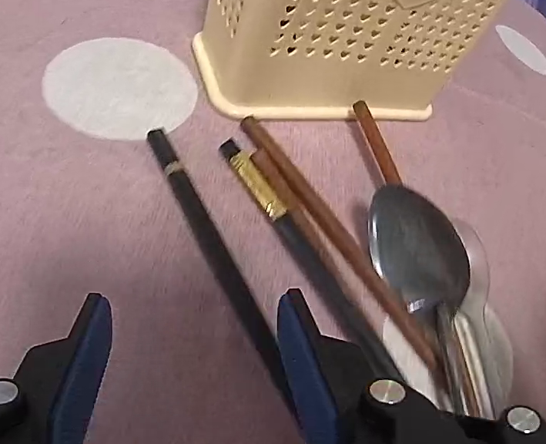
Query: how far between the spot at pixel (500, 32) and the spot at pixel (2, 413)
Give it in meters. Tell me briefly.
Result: My estimate is 0.461 metres.
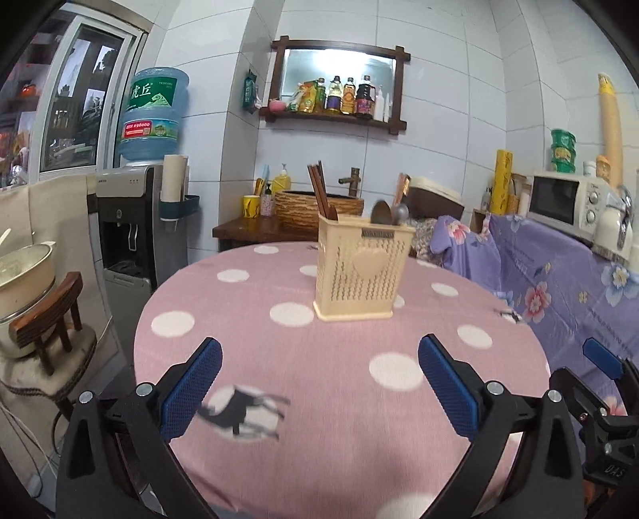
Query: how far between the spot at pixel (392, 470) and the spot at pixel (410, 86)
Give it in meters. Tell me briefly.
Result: My estimate is 1.510 metres.
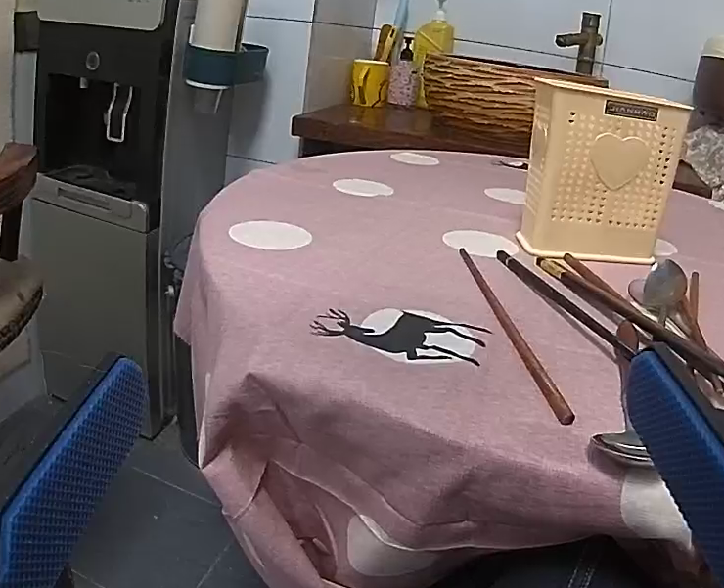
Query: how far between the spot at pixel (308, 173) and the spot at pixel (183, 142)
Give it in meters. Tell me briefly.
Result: My estimate is 0.447 metres.
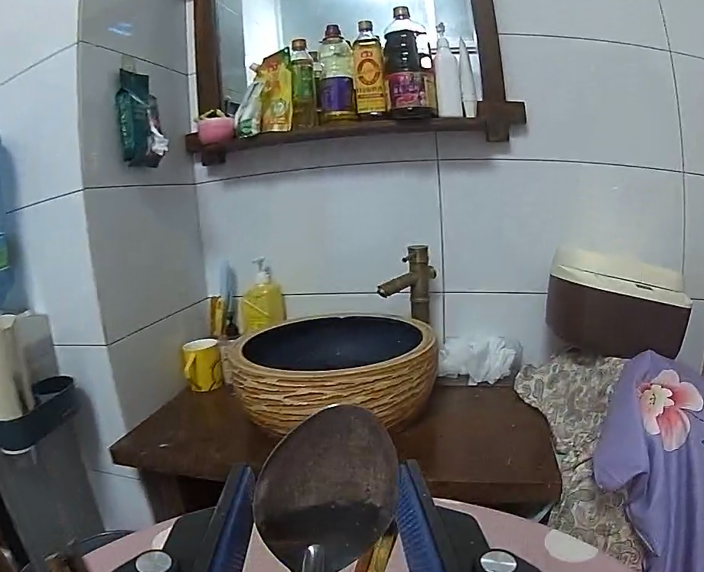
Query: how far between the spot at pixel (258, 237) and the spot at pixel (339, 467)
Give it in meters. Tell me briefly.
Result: My estimate is 1.031 metres.
